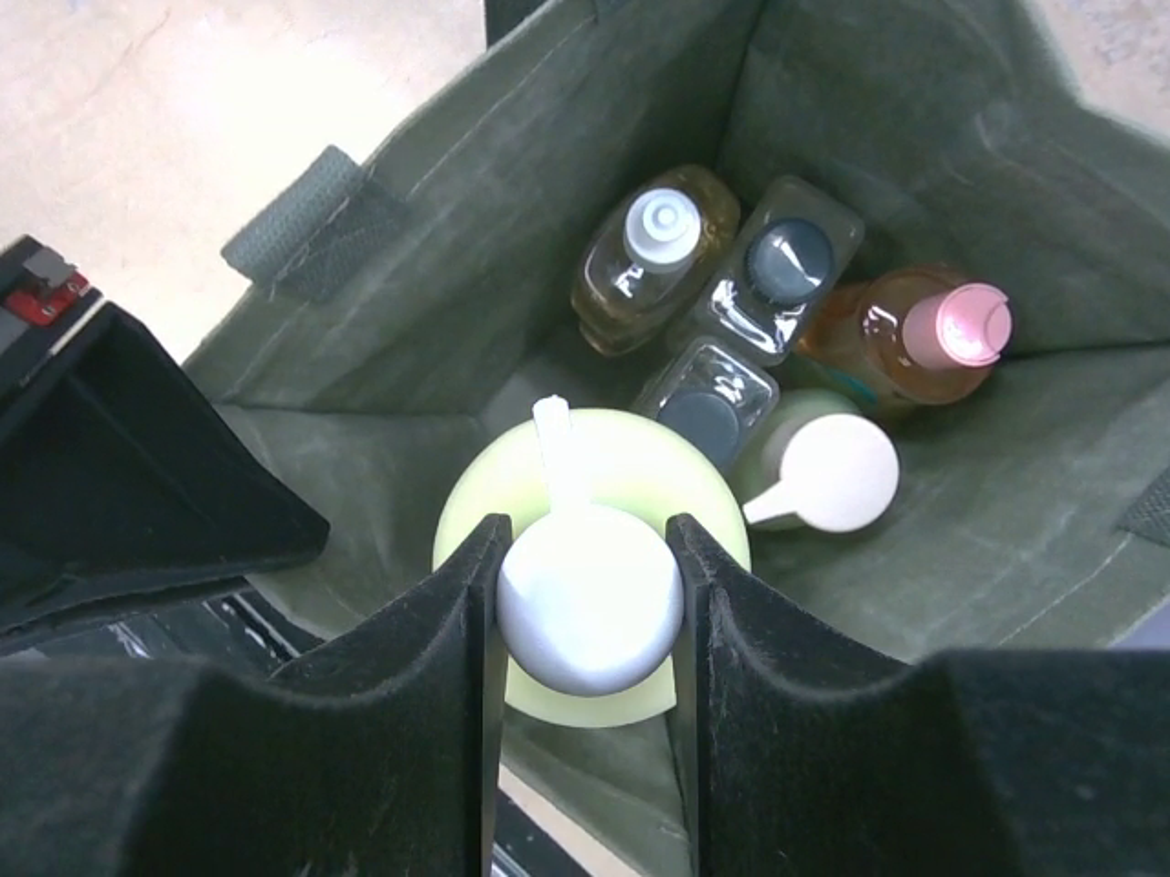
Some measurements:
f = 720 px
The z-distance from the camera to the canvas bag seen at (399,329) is 25.7 cm.
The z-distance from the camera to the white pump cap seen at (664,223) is 27.9 cm.
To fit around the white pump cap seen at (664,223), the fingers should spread 3.0 cm.
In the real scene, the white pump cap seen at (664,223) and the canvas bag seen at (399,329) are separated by 10.9 cm, point to point.
